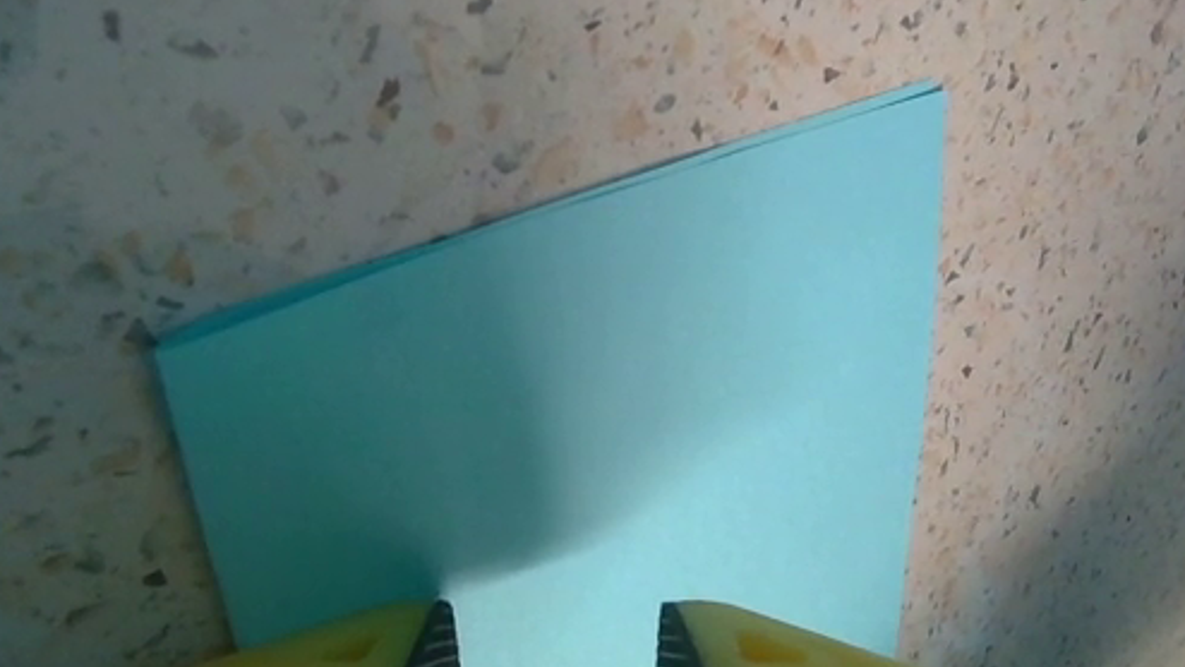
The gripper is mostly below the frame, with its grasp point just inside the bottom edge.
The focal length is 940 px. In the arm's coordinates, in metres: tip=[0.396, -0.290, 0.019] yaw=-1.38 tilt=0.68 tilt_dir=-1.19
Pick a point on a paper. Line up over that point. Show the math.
Paper: pixel (596, 409)
Spot straight below the gripper: (508, 605)
Error right in the picture ~ 0.011 m
Error up in the picture ~ 0.019 m
Picture right, in the arm's axes = (cos(yaw), sin(yaw)) = (cos(-1.38), sin(-1.38)) = (0.190, -0.982)
Picture up, in the arm's axes = (-sin(yaw), cos(yaw)) = (0.982, 0.190)
Move = error right * picture right + error up * picture up = 0.011 * (0.190, -0.982) + 0.019 * (0.982, 0.190) = (0.021, -0.007) m
Target = tip + move = (0.396, -0.290) + (0.021, -0.007) = (0.417, -0.297) m
Distance to move = sqrt(0.021**2 + (-0.007)**2) = 0.022 m
Lined up before moving (within 0.02 m)? 0.022 >= 0.02, so no
